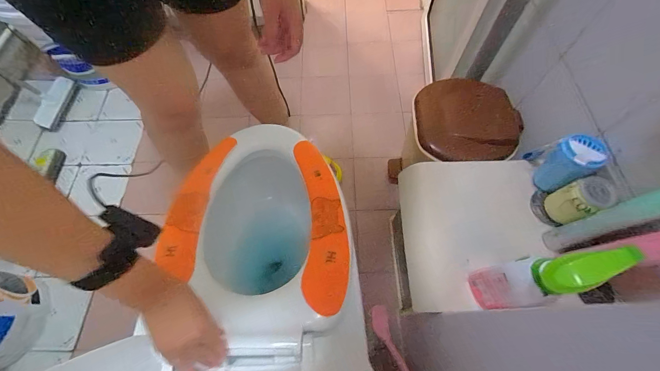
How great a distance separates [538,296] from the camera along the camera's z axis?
0.360m

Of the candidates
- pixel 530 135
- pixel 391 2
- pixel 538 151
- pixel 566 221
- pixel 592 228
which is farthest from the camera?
pixel 391 2

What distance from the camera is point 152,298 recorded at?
0.349 m

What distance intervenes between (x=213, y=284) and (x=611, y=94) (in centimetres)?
72.3

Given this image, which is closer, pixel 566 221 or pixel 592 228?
pixel 592 228

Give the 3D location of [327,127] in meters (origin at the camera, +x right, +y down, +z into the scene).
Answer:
(-0.009, -0.220, 1.069)

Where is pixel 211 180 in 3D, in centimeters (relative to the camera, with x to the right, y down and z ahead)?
(-23.3, -1.0, 54.8)

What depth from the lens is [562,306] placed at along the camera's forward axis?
1.110ft

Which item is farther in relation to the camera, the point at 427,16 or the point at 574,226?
the point at 427,16

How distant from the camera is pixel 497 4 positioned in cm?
61.0

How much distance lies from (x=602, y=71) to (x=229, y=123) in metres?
1.017

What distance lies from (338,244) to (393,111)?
29.77 inches

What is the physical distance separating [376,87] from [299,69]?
1.088ft

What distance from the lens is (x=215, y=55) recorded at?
25.36 inches

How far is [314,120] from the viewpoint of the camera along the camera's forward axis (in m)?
1.085

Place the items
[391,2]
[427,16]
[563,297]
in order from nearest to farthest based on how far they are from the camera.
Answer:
[563,297], [427,16], [391,2]

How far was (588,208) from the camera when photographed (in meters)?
0.473

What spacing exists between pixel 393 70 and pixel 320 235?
0.917 m

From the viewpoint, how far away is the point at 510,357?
0.455m

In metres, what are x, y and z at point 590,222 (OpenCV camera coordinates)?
(0.429, 0.061, 0.461)

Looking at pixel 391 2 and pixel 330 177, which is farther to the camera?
pixel 391 2

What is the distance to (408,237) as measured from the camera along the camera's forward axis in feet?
1.847

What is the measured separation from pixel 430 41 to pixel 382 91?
0.810 feet
